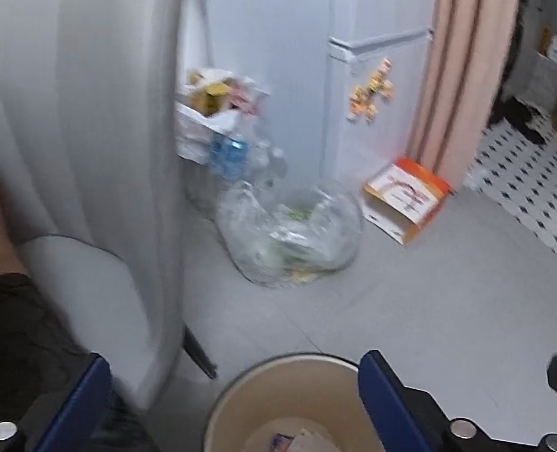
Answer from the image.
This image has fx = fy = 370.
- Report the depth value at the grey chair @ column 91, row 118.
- 362 mm
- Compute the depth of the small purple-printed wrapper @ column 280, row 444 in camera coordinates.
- 545 mm
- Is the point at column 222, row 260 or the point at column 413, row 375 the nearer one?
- The point at column 413, row 375
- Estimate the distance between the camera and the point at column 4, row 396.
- 252 mm
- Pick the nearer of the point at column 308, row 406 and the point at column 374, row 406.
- The point at column 374, row 406
